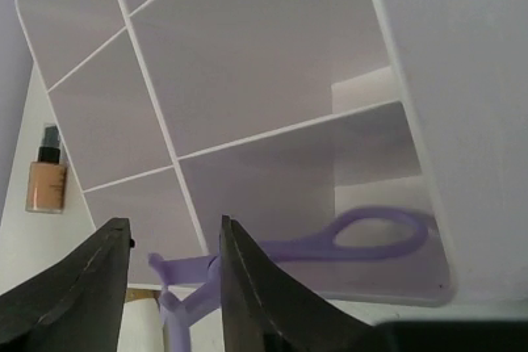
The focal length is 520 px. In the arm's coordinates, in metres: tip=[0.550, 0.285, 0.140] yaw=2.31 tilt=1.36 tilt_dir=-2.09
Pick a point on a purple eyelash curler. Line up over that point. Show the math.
Purple eyelash curler: at (319, 248)
Going straight down, the gripper lands at: (390, 261)
Offset right in the picture ≈ -0.017 m
Offset up in the picture ≈ 0.005 m
Picture right, in the arm's axes = (cos(yaw), sin(yaw)) = (cos(2.31), sin(2.31)) = (-0.674, 0.739)
Picture up, in the arm's axes = (-sin(yaw), cos(yaw)) = (-0.739, -0.674)
Move = offset right * picture right + offset up * picture up = -0.017 * (-0.674, 0.739) + 0.005 * (-0.739, -0.674) = (0.008, -0.016) m
Target = tip + move = (0.550, 0.285) + (0.008, -0.016) = (0.558, 0.269) m
Length of the move = sqrt(0.008^2 + (-0.016)^2) = 0.018 m
Lined up to begin with (within 0.02 m)? 0.018 < 0.02, so yes
